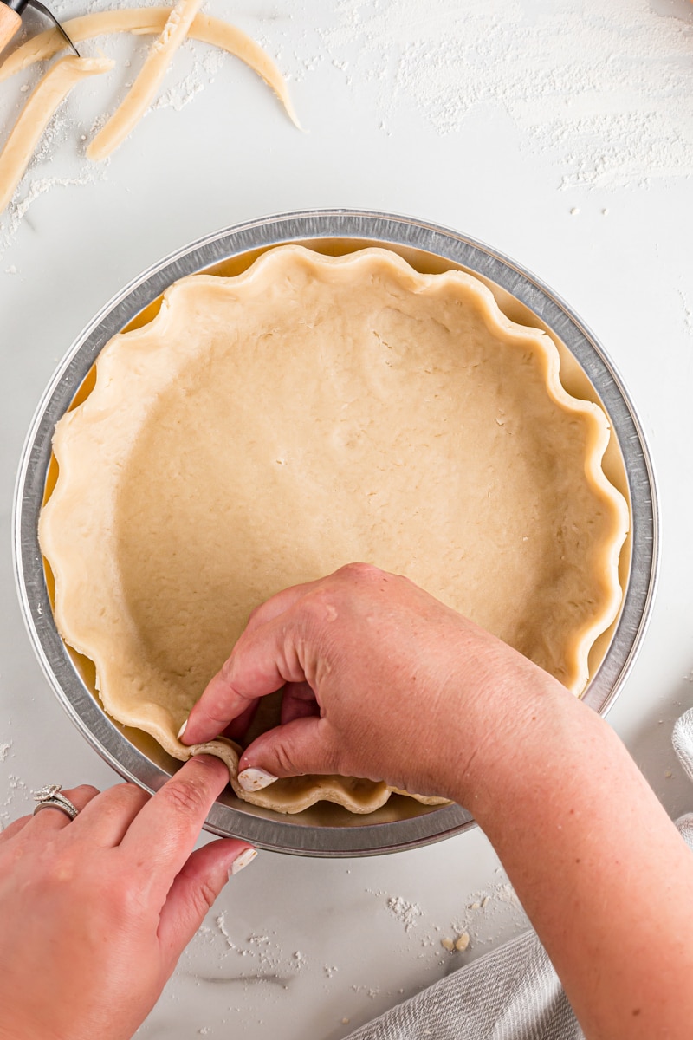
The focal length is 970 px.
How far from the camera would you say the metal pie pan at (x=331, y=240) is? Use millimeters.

I'd say 379 mm.

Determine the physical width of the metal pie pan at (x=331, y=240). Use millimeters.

Close to 249 mm.

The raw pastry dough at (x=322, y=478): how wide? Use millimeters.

223 mm

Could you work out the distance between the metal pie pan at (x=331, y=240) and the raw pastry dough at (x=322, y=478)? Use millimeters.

The distance is about 93 mm.

